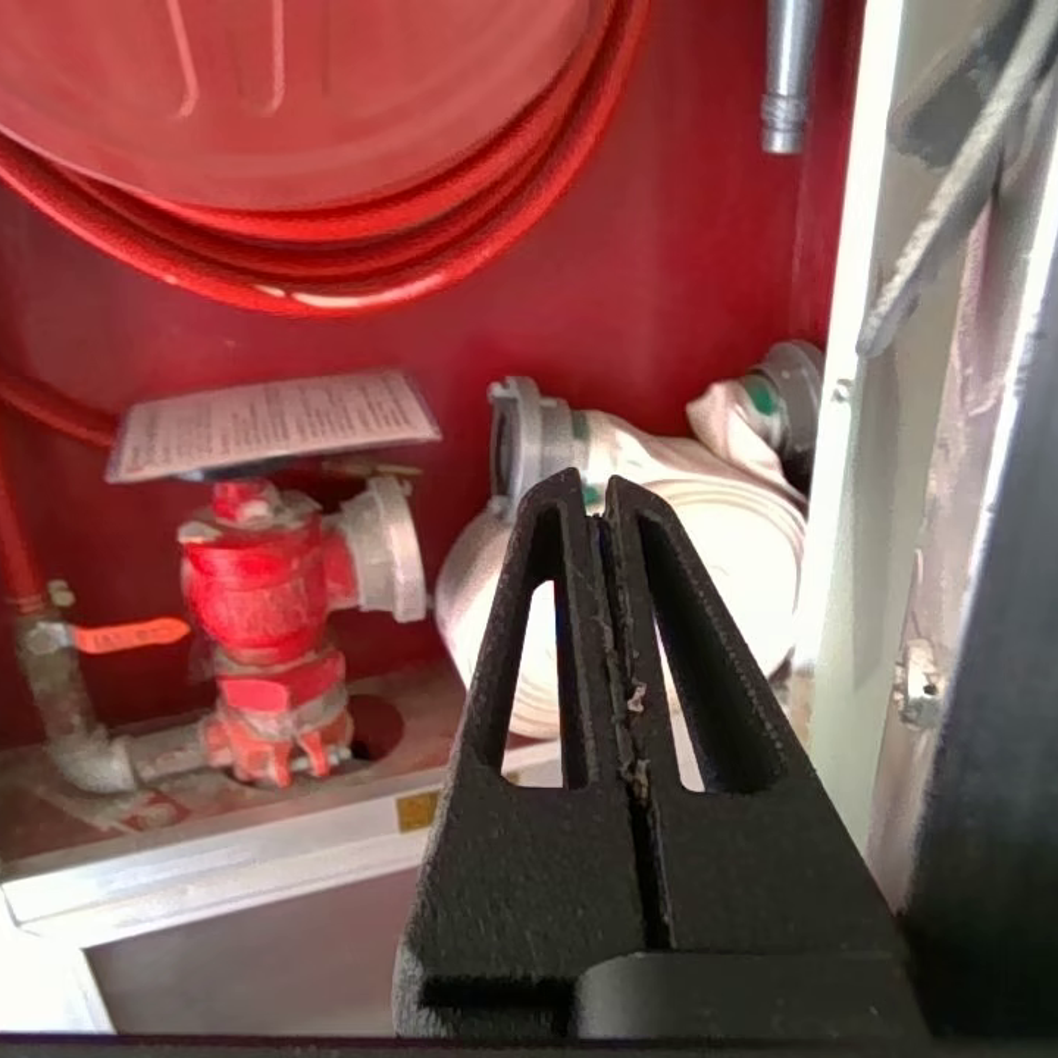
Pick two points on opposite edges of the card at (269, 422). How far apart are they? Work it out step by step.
Real size ~ 20.0 cm
Opposite edges: (114, 444), (423, 401)
Size in the image = sqrt((423 - 114)**2 + (444 - 401)**2) = 312 px
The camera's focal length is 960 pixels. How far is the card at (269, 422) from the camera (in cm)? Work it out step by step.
Distance = focal length * real size / size in the image = 960 * 20.0 / 312 = 61.5 cm
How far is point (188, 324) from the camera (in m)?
0.677
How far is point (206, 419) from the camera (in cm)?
63.6
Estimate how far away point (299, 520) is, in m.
0.657
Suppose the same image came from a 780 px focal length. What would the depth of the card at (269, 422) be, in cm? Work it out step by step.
Distance = focal length * real size / size in the image = 780 * 20.0 / 312 = 50.0 cm
